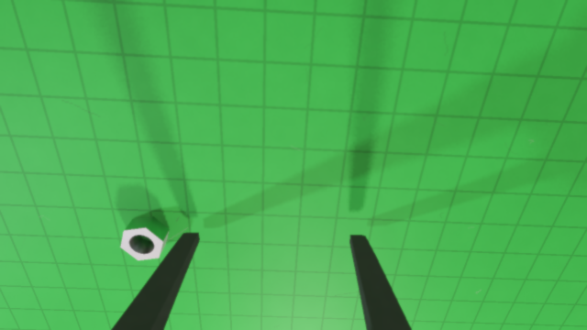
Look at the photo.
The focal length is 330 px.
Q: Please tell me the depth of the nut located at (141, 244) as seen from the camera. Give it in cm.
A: 14.4 centimeters.
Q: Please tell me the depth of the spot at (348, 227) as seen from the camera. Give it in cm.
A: 14.4 centimeters.
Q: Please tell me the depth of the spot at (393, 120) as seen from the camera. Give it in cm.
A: 12.2 centimeters.
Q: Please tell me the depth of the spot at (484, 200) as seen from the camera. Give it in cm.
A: 13.8 centimeters.
